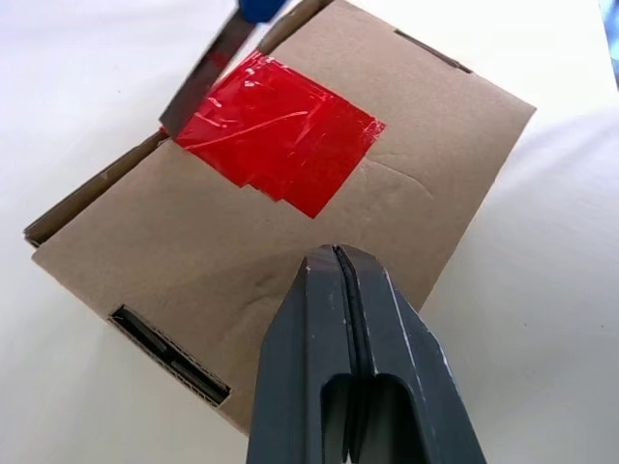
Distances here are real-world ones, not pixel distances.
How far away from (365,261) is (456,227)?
1.82 inches

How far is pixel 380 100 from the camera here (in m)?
0.133

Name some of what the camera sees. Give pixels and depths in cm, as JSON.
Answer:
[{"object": "red tape", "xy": [276, 136], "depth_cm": 12.1}]

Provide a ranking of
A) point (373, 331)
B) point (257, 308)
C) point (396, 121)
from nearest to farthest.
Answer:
1. point (373, 331)
2. point (257, 308)
3. point (396, 121)

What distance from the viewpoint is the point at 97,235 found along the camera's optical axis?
98 mm

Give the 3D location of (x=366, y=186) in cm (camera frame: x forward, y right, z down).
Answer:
(11.7, 1.7, -1.5)

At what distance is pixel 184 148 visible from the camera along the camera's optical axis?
0.115 meters

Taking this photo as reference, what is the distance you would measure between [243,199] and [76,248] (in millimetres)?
44

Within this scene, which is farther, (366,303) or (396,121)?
(396,121)

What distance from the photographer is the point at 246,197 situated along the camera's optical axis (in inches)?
4.33

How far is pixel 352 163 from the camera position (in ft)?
0.394

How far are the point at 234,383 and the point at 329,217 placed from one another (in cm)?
5.1

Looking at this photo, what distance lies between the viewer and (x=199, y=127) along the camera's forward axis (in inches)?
4.65

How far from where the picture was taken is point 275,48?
0.448ft

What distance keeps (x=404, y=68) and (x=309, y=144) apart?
0.170 feet

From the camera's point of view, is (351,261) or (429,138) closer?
(351,261)

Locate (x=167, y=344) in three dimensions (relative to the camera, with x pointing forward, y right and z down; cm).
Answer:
(9.0, -3.3, 2.6)

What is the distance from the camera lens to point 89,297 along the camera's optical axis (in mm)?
92
